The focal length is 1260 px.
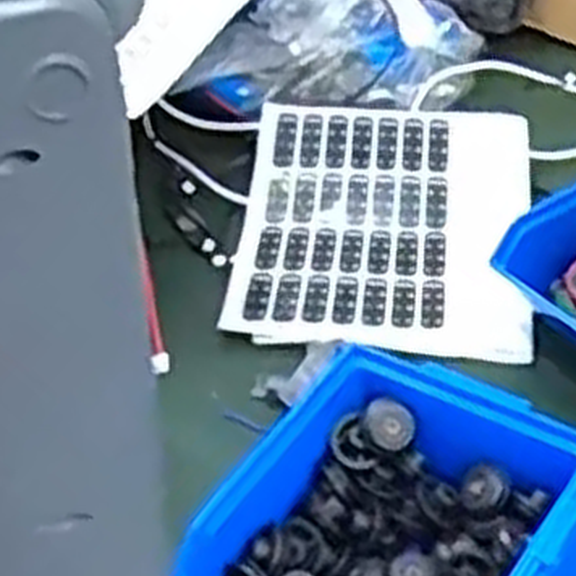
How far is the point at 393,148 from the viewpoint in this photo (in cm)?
74.5

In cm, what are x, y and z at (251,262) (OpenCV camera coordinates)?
(-1.9, -1.4, 68.8)

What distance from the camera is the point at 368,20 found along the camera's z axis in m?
0.785

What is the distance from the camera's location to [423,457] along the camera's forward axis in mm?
536

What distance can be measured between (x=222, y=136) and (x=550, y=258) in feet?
0.772

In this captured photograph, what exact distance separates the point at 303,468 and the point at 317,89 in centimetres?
33.8

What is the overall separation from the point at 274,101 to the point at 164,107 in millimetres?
70

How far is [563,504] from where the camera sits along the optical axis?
469mm

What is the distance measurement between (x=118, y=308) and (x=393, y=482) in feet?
0.760

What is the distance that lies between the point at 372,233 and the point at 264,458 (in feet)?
0.787

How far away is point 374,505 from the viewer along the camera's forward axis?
0.522 meters

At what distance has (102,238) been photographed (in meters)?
0.310

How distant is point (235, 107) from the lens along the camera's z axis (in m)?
0.769

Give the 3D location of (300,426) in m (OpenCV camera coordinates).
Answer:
(0.005, 0.055, 0.509)

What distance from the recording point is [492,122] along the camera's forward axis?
75.1cm

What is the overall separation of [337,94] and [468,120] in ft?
0.299

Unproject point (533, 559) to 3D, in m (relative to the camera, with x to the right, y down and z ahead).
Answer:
(0.088, 0.097, 0.450)

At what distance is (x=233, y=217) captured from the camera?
73.0 centimetres
